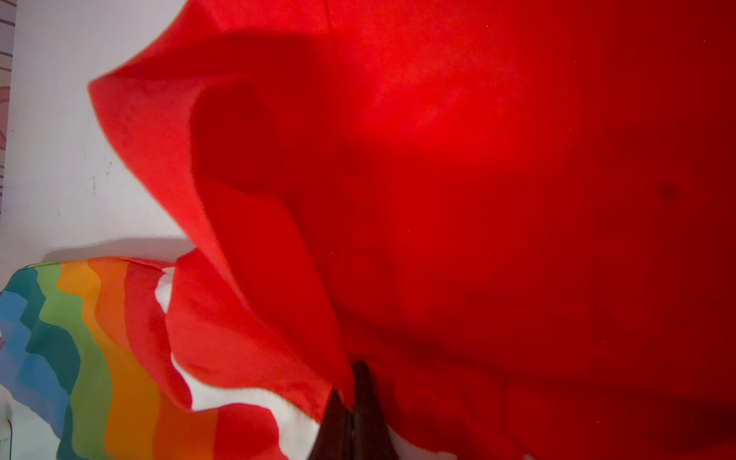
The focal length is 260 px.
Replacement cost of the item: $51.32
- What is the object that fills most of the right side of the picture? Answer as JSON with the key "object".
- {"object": "red cloth"}
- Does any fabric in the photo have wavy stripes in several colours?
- Yes, some of the fabric has wavy multicoloured stripes.
- between the spot at (258, 405) and the spot seen at (477, 199) which is further from camera
- The spot at (258, 405).
- I'd like to know the distance between the spot at (258, 405) and the spot seen at (477, 199).
- 128 mm.
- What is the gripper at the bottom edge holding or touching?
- Red fabric
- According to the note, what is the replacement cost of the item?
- $51.32
